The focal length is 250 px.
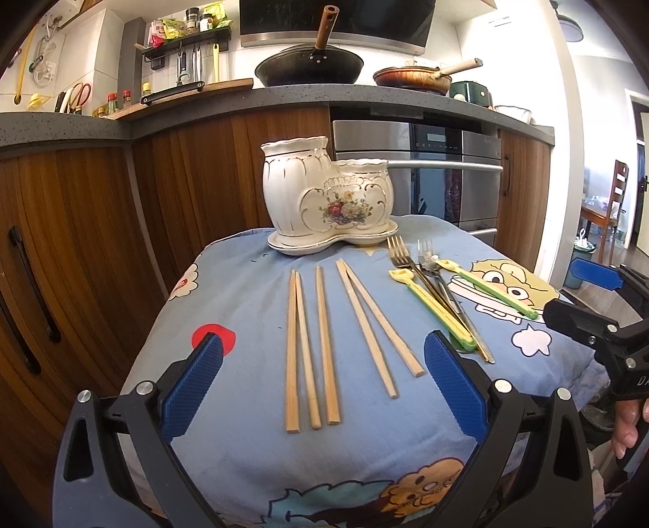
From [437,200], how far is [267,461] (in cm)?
71.3

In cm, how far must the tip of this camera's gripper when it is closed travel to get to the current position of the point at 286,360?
5.4

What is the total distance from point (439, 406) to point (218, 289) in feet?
0.788

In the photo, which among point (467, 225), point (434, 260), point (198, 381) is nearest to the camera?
point (198, 381)

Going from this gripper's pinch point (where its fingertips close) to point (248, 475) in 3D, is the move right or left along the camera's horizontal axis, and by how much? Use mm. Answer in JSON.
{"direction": "left", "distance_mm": 37}

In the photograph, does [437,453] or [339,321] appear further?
[339,321]

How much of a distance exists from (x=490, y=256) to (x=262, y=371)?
31.1 cm

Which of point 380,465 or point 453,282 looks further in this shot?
point 453,282

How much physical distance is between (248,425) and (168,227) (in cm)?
52.8

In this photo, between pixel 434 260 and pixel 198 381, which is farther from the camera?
pixel 434 260

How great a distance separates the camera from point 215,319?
0.210m

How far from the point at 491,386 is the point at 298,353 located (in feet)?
0.441

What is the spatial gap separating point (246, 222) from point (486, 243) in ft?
2.460

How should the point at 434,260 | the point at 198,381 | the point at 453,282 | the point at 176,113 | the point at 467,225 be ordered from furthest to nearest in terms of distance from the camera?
the point at 467,225 > the point at 176,113 > the point at 434,260 > the point at 453,282 > the point at 198,381

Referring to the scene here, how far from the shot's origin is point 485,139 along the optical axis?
587mm

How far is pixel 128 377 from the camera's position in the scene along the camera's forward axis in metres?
0.141

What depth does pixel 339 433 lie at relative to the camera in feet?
0.372

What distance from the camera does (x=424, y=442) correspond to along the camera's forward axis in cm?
10.1

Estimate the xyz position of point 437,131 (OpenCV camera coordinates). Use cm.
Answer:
(31.4, -36.5, 55.2)

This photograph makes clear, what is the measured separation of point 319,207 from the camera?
29.3cm

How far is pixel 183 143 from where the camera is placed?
1.429 ft

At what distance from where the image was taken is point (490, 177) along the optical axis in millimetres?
647

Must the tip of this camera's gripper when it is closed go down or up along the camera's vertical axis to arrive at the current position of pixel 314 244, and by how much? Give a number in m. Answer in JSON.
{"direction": "up", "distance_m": 0.062}

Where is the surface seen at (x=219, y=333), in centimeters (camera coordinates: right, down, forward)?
(-8.6, 5.7, 19.3)

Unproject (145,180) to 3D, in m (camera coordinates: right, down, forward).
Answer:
(-0.403, -0.195, 0.442)

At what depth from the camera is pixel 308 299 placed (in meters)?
0.236

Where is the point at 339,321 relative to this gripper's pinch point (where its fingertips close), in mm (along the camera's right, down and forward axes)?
(15, 11, 72)
